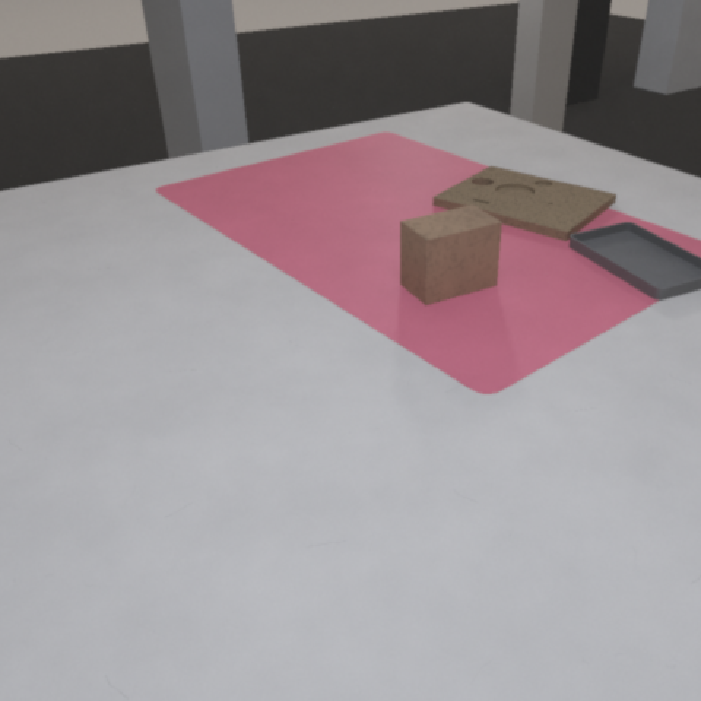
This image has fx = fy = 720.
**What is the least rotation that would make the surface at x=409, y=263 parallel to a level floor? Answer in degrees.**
90°

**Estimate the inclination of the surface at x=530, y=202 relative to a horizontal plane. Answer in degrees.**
5°

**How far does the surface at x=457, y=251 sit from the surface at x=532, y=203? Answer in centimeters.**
18.6 cm

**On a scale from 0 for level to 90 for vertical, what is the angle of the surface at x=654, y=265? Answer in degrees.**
0°

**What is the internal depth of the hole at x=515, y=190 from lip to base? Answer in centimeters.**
0.4 cm

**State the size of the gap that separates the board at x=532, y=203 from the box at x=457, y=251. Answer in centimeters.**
9.1 cm

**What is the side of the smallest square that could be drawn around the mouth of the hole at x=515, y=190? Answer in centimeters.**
3.8 cm

